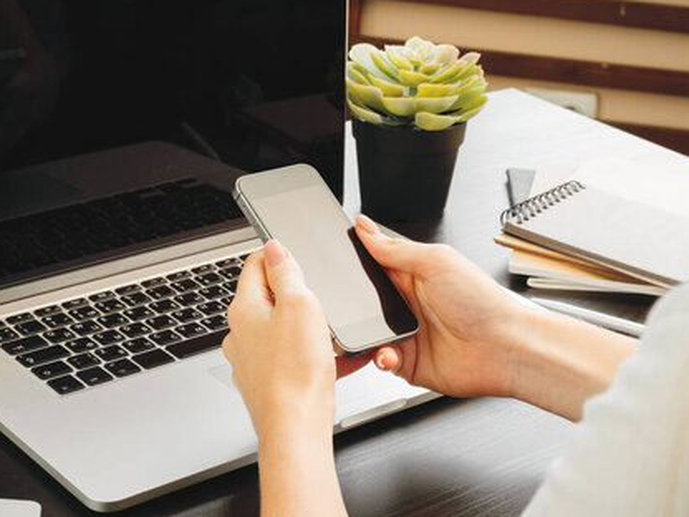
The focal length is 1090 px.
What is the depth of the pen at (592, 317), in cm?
98.9
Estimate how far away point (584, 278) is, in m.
1.049
